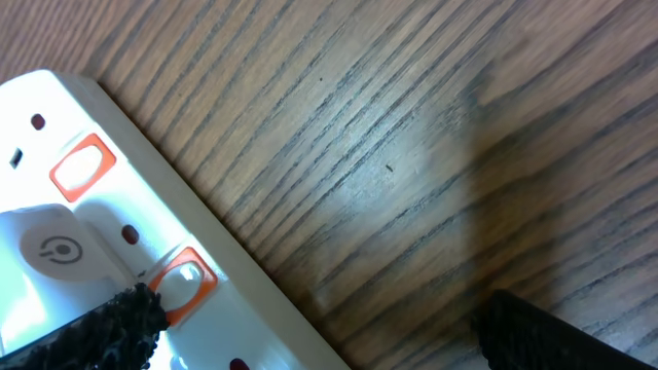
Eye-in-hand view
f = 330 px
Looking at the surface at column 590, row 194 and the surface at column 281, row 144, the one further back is the surface at column 281, row 144.
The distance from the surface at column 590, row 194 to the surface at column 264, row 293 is 9.9 centimeters.
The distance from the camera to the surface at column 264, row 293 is 11.0 centimeters.
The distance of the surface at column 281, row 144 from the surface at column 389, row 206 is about 4.2 centimeters.
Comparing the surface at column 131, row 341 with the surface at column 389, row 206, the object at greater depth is the surface at column 389, row 206.
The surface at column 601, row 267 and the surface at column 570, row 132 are 3.8 centimeters apart.
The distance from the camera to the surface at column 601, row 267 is 8.9 centimeters.
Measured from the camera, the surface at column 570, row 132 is 8.9 centimeters away.
